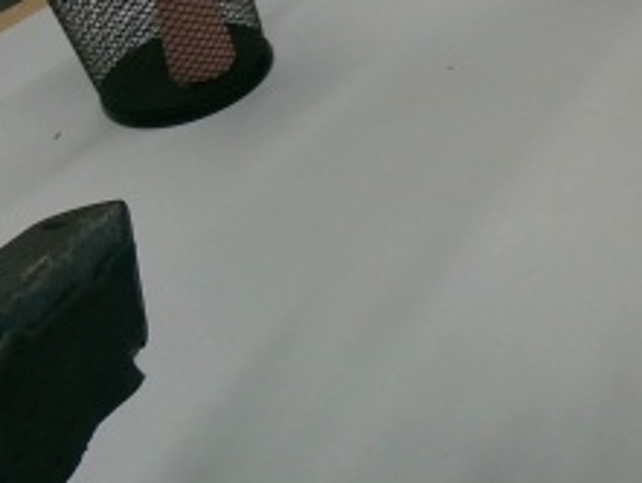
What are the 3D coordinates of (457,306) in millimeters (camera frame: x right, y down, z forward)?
(39, 19, 177)

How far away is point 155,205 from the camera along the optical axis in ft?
0.81

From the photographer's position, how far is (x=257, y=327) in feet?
0.62

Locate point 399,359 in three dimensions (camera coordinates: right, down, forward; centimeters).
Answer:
(2.2, 3.2, 16.9)

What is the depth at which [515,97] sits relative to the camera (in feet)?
0.79

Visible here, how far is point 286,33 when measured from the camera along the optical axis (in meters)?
0.32

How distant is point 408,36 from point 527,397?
0.20 metres

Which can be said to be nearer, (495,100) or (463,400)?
(463,400)

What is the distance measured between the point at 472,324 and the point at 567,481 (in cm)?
5.0

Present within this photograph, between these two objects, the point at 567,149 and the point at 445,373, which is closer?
the point at 445,373

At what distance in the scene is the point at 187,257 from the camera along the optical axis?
0.22 meters

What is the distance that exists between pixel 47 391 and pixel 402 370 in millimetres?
105

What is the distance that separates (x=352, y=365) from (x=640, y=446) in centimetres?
7.4

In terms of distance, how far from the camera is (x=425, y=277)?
0.19 metres

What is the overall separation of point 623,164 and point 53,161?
231mm

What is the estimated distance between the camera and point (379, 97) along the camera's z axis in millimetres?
263

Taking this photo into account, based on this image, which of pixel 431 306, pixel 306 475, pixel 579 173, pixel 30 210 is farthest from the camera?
pixel 30 210

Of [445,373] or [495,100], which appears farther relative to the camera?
[495,100]

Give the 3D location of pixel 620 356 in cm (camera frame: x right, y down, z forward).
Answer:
(7.6, 2.9, 15.3)

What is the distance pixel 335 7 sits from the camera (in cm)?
33.4

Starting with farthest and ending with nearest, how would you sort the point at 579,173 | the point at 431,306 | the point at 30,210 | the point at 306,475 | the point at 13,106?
the point at 13,106, the point at 30,210, the point at 579,173, the point at 431,306, the point at 306,475

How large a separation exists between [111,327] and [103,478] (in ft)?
0.31

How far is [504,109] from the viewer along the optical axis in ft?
0.78
